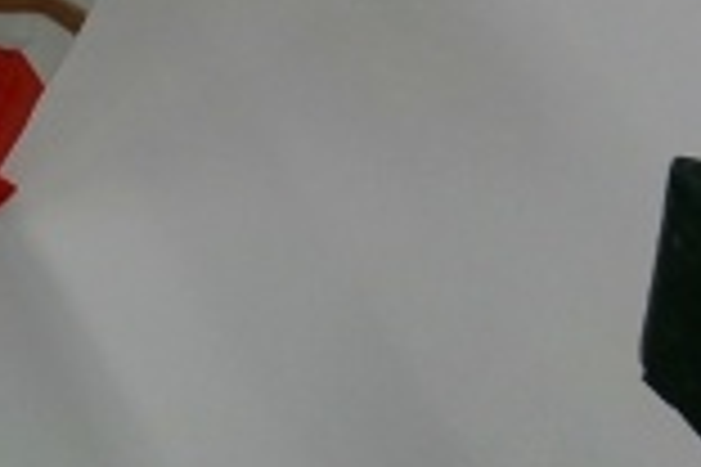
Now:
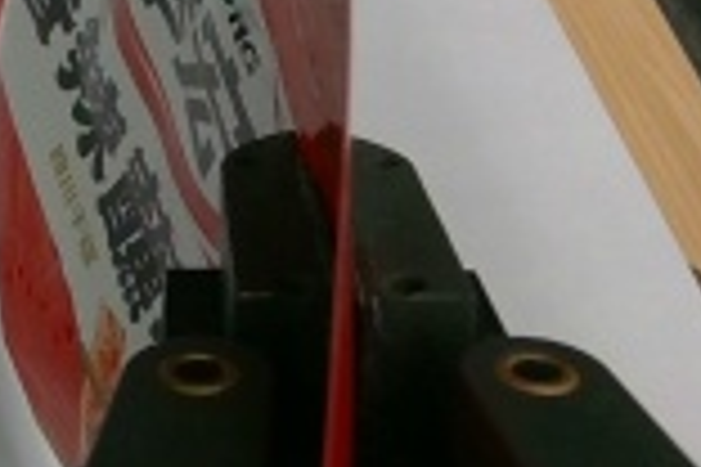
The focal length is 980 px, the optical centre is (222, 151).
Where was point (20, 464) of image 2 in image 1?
out of view
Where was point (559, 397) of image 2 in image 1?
on the gripper
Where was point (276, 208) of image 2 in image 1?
on the gripper
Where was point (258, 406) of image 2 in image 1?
on the gripper
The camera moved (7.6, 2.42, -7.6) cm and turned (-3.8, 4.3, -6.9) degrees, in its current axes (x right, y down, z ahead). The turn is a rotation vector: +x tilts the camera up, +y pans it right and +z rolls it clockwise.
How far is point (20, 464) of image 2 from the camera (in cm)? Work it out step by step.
In image 1: out of view, so can't triangulate
Depth by eye ~ 30.8 cm
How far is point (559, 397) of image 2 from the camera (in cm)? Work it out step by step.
In image 1: it moves with the camera, so can't triangulate
Depth by eye ~ 6.6 cm
